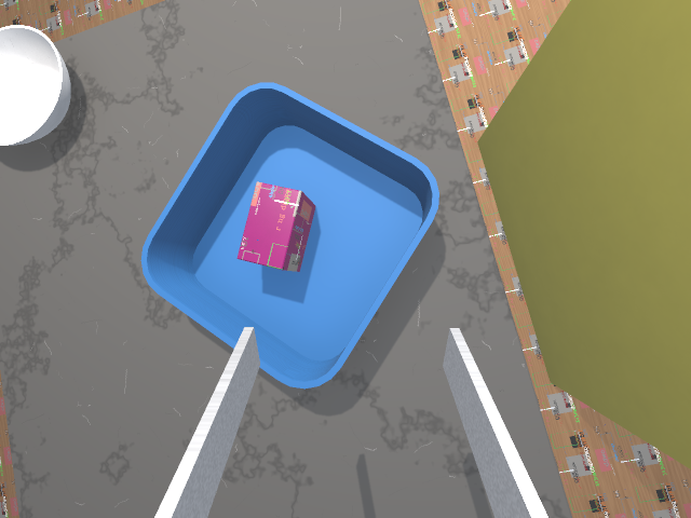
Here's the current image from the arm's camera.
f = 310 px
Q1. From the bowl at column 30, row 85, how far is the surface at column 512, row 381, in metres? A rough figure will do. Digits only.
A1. 0.64

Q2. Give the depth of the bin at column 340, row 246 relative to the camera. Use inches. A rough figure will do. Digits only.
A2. 13

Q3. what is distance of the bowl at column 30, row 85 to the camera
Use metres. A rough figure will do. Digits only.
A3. 0.38

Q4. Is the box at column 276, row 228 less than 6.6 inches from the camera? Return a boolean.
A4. false

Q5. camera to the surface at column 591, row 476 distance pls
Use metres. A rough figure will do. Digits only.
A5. 0.99

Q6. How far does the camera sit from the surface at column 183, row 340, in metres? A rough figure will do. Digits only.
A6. 0.34

